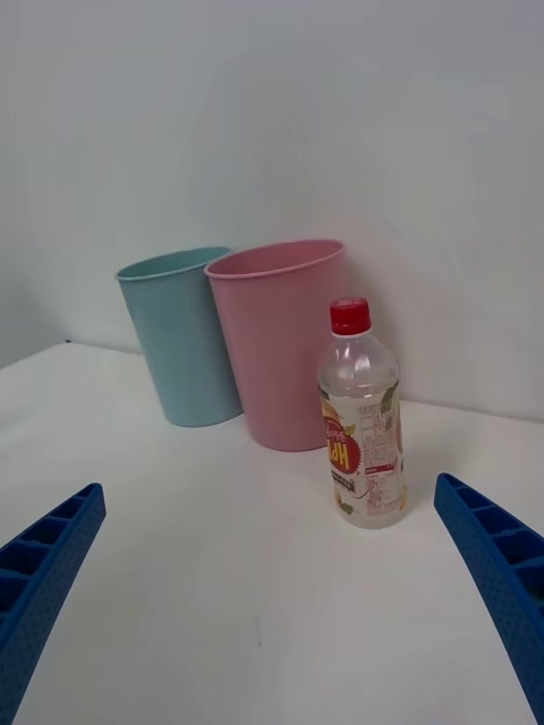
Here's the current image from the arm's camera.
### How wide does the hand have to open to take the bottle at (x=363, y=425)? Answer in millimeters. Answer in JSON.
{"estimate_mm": 64}

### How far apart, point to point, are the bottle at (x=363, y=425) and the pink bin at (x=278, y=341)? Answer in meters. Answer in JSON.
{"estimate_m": 0.151}

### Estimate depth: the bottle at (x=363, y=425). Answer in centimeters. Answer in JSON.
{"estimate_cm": 36.0}

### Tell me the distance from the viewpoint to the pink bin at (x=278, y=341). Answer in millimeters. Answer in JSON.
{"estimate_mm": 474}

